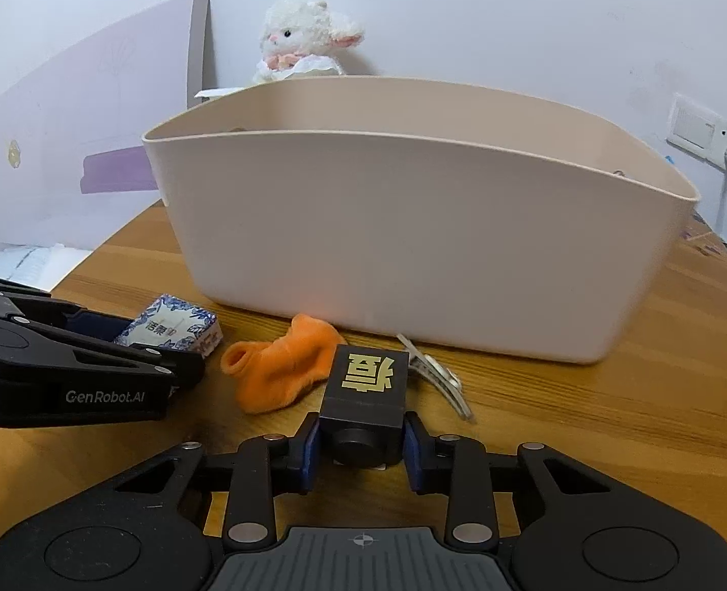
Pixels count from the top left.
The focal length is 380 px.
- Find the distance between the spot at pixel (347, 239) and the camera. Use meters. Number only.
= 0.165
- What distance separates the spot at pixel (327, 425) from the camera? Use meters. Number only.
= 0.124
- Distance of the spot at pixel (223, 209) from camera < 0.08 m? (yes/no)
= No.
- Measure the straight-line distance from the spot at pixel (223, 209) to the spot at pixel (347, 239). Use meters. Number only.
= 0.063
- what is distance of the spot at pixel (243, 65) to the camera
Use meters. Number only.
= 0.571
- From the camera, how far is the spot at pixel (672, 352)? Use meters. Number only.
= 0.204
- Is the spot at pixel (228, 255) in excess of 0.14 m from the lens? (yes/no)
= Yes.
